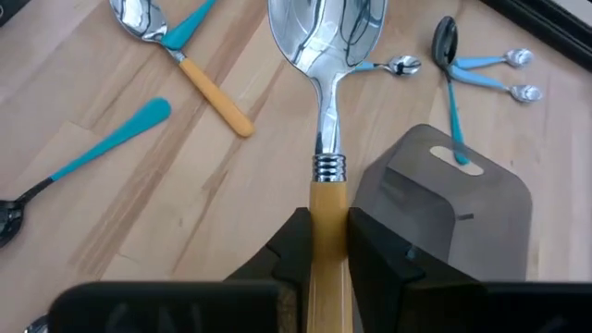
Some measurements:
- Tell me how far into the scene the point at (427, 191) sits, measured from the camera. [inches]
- ~13.3 inches
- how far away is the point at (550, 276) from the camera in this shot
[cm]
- ~35.4 centimetres
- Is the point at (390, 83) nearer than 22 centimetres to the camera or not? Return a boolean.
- false
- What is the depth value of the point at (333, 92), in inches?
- ~4.1 inches
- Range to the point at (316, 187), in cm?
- ~10.0 centimetres
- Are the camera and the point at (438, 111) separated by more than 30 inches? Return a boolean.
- false
